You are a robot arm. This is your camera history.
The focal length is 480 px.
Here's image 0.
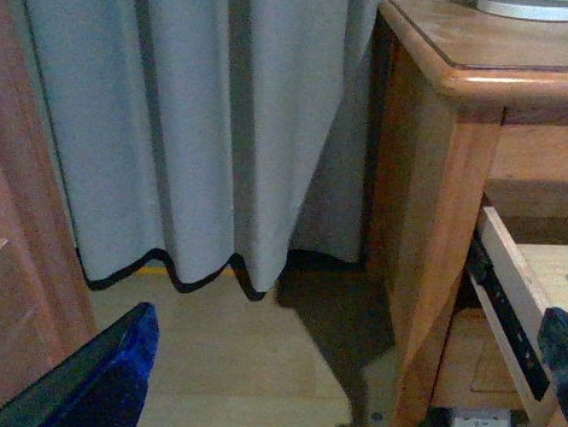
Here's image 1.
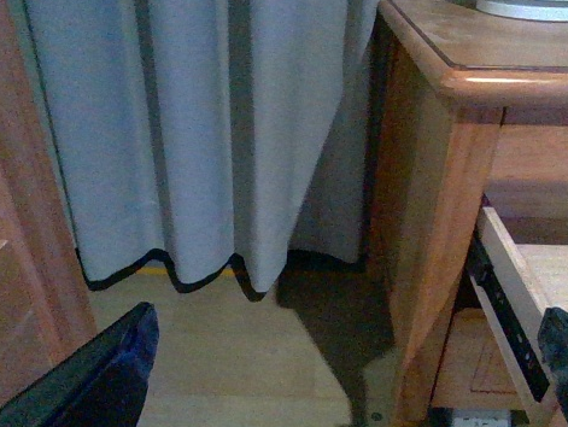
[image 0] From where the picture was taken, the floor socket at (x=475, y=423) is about 0.608 m away.
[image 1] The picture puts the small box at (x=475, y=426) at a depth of 0.600 m.
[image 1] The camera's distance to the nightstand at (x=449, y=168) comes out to 0.385 m.
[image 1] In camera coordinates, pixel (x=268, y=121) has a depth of 0.702 m.
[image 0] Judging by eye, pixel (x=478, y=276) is 0.419 m from the camera.
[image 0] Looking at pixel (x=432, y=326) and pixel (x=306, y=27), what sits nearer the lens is pixel (x=432, y=326).
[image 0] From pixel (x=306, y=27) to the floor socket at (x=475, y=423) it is 0.579 m.
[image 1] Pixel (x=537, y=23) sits 0.521 m from the camera.
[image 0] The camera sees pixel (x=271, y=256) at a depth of 0.832 m.
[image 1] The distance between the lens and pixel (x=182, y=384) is 0.717 m.
